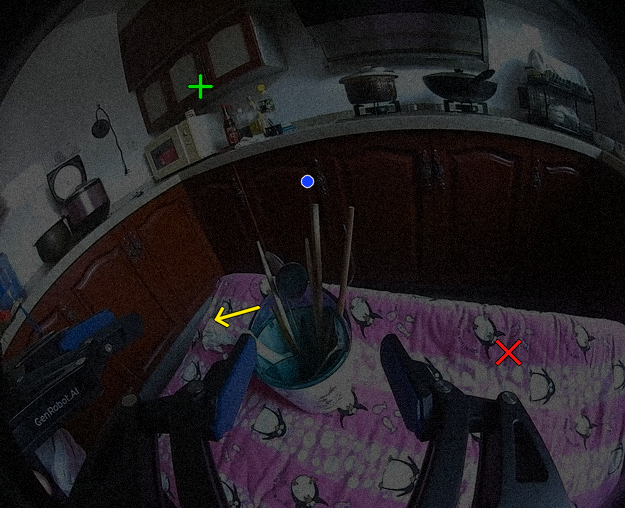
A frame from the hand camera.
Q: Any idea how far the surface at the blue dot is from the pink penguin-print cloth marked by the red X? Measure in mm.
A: 868 mm
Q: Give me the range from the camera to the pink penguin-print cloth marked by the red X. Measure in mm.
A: 244 mm
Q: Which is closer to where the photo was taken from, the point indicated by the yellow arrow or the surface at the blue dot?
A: the point indicated by the yellow arrow
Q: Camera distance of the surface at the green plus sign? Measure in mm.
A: 935 mm
